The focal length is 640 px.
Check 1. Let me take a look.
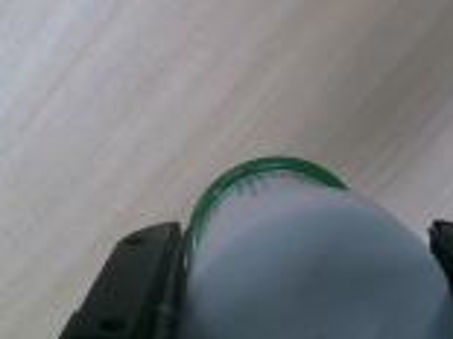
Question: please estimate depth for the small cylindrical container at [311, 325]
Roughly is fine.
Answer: The small cylindrical container at [311, 325] sits about 0.09 meters away.

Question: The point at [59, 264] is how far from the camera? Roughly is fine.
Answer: Roughly 0.23 meters.

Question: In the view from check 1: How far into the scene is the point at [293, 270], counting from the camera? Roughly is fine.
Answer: It's roughly 0.09 meters from the lens.

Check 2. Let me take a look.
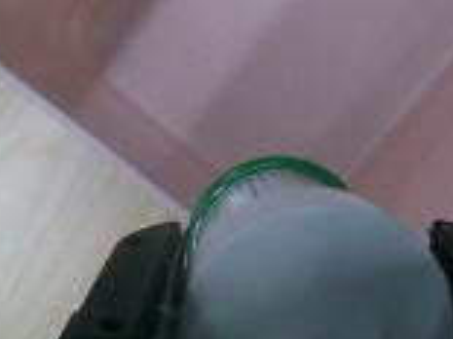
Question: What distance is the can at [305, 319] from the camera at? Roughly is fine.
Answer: It's about 0.09 meters away.

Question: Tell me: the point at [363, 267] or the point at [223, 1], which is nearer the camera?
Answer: The nearer one is the point at [363, 267].

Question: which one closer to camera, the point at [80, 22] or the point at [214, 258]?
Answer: Pretty sure it's the point at [214, 258].

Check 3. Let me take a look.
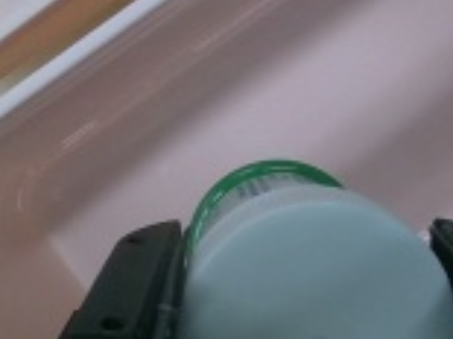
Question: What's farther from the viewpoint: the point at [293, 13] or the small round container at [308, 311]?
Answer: the point at [293, 13]

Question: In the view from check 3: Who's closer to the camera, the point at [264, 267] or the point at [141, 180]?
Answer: the point at [264, 267]

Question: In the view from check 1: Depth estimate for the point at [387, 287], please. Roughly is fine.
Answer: It's 0.09 meters away.

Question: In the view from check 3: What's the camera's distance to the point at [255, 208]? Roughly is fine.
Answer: Roughly 0.09 meters.

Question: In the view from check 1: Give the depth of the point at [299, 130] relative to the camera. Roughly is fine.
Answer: Approximately 0.23 meters.

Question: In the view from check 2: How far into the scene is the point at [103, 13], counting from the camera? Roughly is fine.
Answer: Its depth is about 0.30 meters.

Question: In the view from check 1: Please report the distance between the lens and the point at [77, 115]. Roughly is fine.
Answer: 0.22 meters from the camera.

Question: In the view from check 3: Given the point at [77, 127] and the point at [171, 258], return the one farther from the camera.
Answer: It would be the point at [77, 127].

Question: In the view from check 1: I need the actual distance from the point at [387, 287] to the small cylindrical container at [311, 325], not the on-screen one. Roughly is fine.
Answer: I'd say 0.01 meters.

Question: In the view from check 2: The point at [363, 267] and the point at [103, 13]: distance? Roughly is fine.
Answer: Looks like 0.24 meters.

